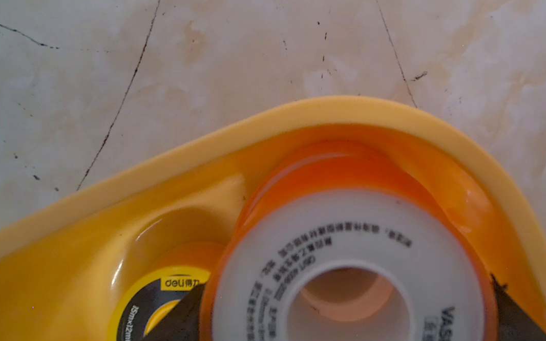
camera to the spot at pixel (340,47) distance pls
No need to be exact. Reply in plain English.
I'd estimate 13 cm.
From where the camera stands, is the spot at pixel (161,246) or the spot at pixel (502,310) closer? Reply in plain English.
The spot at pixel (502,310) is closest.
Measure how far the spot at pixel (111,148) and the spot at pixel (502,310) are from each other. No need to be exact. Reply in plain English.
Roughly 14 cm in a straight line.
Depth reading at the spot at pixel (175,87)? No need to be exact. Reply in plain English.
Somewhere near 14 cm.
How far back from the lens is the spot at pixel (44,55)? No need to be exact. Reply in plain English.
Depth: 15 cm.
